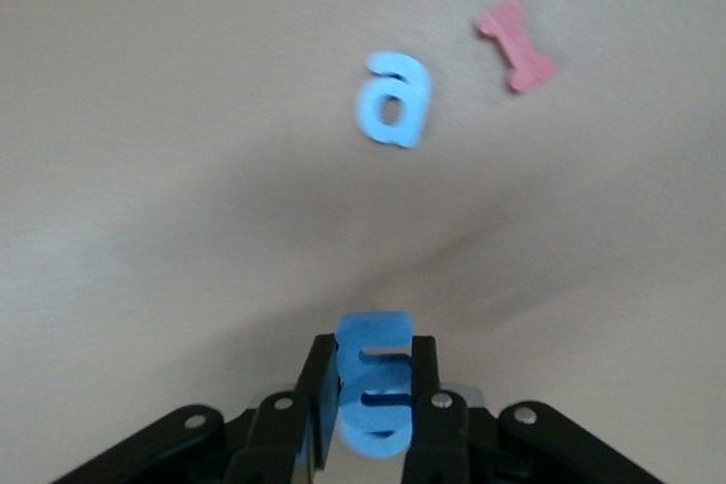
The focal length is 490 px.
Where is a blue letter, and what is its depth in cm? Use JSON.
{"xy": [374, 381], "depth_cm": 14.2}
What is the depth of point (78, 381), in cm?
19.5
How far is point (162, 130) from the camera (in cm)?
18.2
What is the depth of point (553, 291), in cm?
18.8
